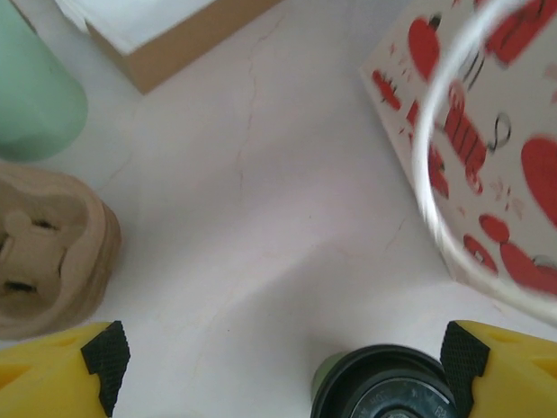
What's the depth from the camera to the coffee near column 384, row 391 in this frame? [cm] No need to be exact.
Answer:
In camera coordinates, the coffee near column 384, row 391 has a depth of 18cm.
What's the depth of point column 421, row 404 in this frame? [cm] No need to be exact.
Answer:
In camera coordinates, point column 421, row 404 has a depth of 18cm.
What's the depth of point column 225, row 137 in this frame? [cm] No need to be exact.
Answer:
In camera coordinates, point column 225, row 137 has a depth of 35cm.
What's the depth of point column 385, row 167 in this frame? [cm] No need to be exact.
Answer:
In camera coordinates, point column 385, row 167 has a depth of 34cm.
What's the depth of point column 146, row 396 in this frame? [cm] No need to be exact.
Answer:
In camera coordinates, point column 146, row 396 has a depth of 28cm.
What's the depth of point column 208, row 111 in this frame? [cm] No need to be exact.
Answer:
In camera coordinates, point column 208, row 111 has a depth of 35cm.
